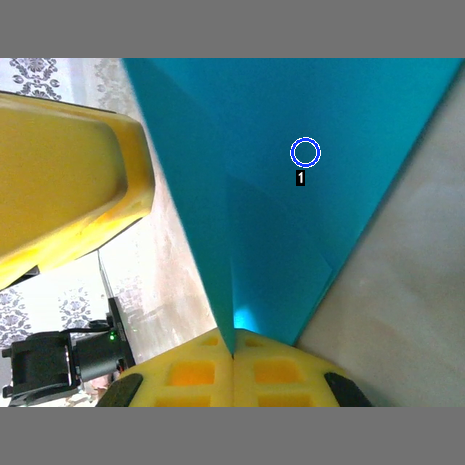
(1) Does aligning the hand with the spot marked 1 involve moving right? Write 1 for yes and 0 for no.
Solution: 1
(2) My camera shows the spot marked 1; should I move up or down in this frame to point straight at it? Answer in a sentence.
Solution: That's a move up.
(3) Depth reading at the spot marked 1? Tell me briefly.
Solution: Roughly 6.3 cm.
